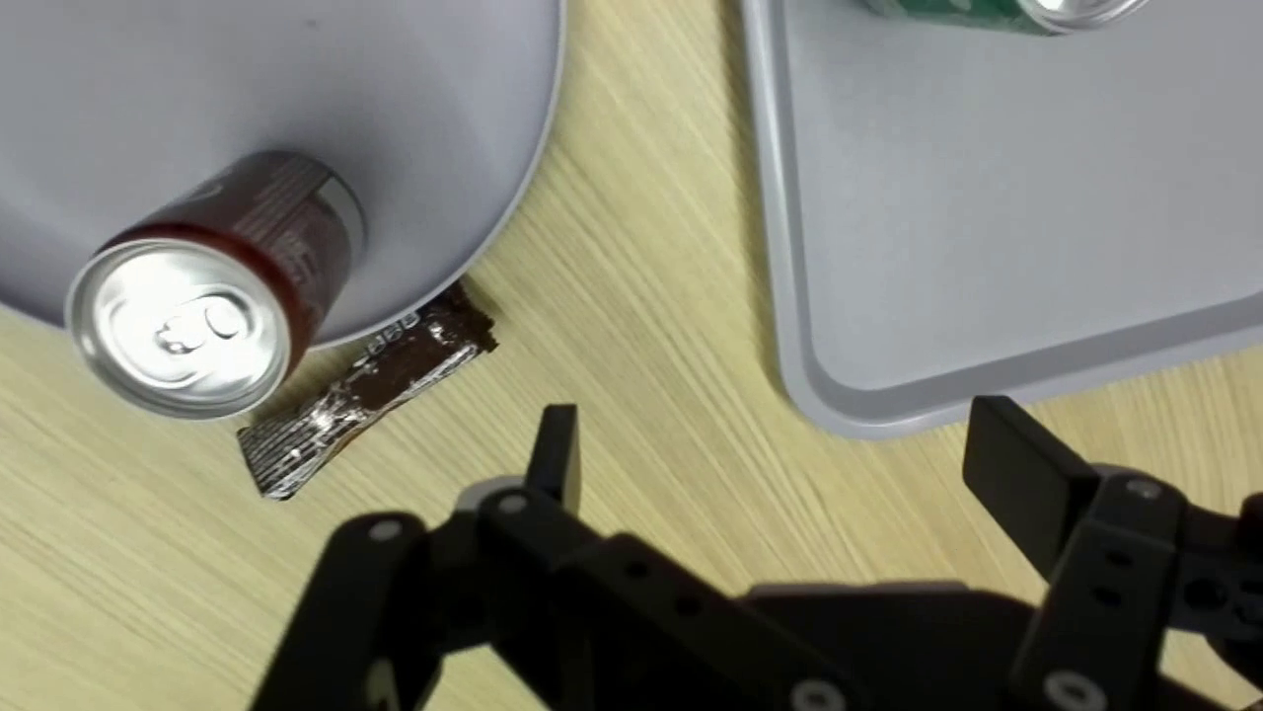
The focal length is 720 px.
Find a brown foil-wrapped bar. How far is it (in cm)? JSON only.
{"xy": [436, 339], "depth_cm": 29.9}
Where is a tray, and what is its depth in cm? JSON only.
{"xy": [1010, 176], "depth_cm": 32.3}
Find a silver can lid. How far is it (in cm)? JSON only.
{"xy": [178, 327], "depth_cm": 19.5}
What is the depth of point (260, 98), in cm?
26.7
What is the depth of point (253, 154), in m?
0.268
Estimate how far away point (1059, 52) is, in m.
0.302
